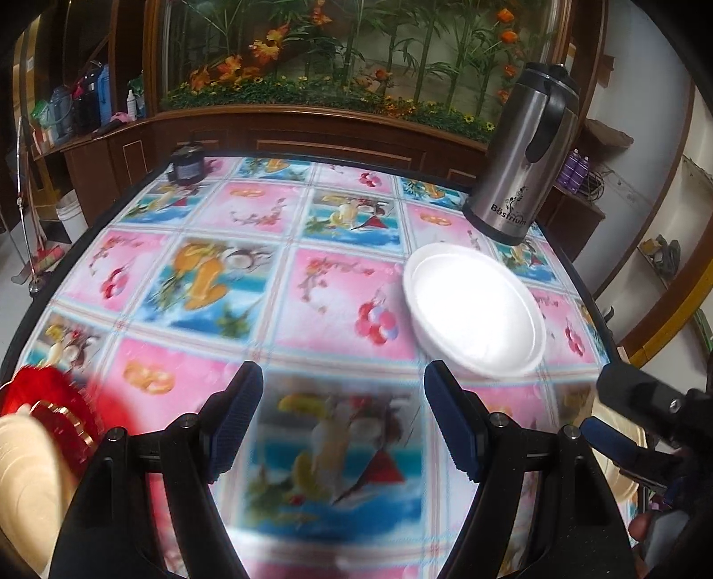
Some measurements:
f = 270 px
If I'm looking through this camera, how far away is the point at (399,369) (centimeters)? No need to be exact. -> 22
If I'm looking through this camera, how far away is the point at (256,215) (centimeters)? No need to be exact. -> 34
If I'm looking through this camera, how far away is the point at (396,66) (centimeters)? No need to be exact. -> 85
